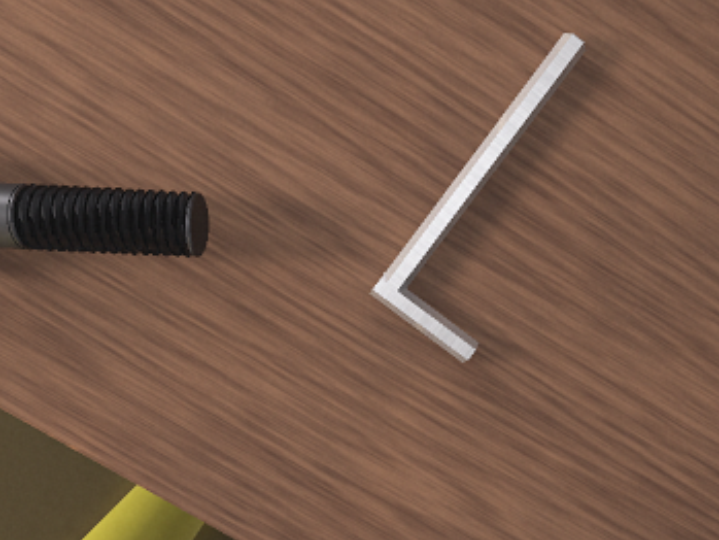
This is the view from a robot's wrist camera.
please estimate depth for the hex key seen at (462,198) 16.3 centimeters
depth of pixel (491,192) 16.8 centimeters
Is it more than 22 centimeters from the camera to pixel (58,182)? (yes/no) no
Along the viewing direction, how far away is pixel (522,25)? 16.5 centimeters
